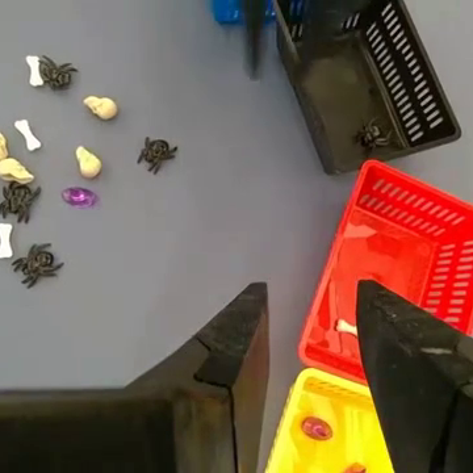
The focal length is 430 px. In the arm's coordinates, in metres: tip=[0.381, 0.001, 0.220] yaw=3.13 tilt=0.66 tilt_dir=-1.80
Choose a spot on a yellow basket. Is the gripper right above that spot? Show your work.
Yellow basket: at (325, 421)
Where the gripper would land: (234, 341)
Offset right in the picture ~ 0.069 m
Offset up in the picture ~ -0.057 m
Picture right, in the arm's axes = (cos(yaw), sin(yaw)) = (cos(3.13), sin(3.13)) = (-1.000, 0.012)
Picture up, in the arm's axes = (-sin(yaw), cos(yaw)) = (-0.012, -1.000)
Move = offset right * picture right + offset up * picture up = 0.069 * (-1.000, 0.012) + (-0.057) * (-0.012, -1.000) = (-0.068, 0.058) m
Goal = tip + move = (0.381, 0.001) + (-0.068, 0.058) = (0.313, 0.059) m
Length of the move = sqrt((-0.068)**2 + 0.058**2) = 0.089 m
Lined up (within 0.02 m)? 0.089 >= 0.02, so no
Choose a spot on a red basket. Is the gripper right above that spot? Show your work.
Red basket: at (402, 263)
Where the gripper would land: (234, 341)
Offset right in the picture ~ 0.139 m
Offset up in the picture ~ 0.065 m
Picture right, in the arm's axes = (cos(yaw), sin(yaw)) = (cos(3.13), sin(3.13)) = (-1.000, 0.012)
Picture up, in the arm's axes = (-sin(yaw), cos(yaw)) = (-0.012, -1.000)
Move = offset right * picture right + offset up * picture up = 0.139 * (-1.000, 0.012) + 0.065 * (-0.012, -1.000) = (-0.140, -0.063) m
Goal = tip + move = (0.381, 0.001) + (-0.140, -0.063) = (0.241, -0.062) m
Length of the move = sqrt((-0.140)**2 + (-0.063)**2) = 0.154 m
Lined up (within 0.02 m)? 0.154 >= 0.02, so no
